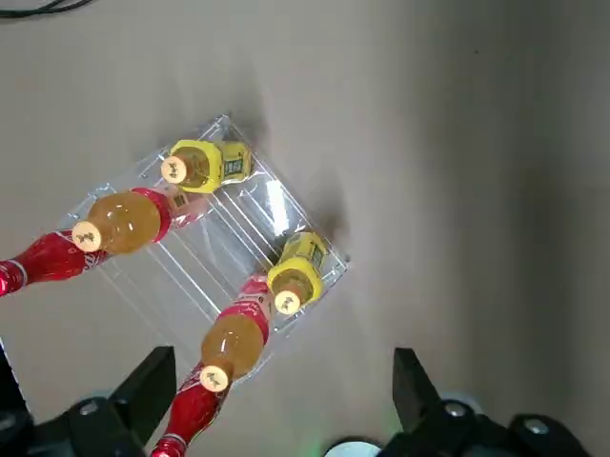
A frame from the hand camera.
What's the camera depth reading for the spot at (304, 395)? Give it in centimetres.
68.8
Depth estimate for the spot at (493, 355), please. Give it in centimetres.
62.8
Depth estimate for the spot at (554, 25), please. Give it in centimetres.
50.5
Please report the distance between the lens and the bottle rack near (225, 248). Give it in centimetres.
63.4
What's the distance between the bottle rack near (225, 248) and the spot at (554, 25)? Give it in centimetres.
58.7
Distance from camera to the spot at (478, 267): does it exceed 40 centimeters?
Yes
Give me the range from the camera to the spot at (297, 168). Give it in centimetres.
59.1
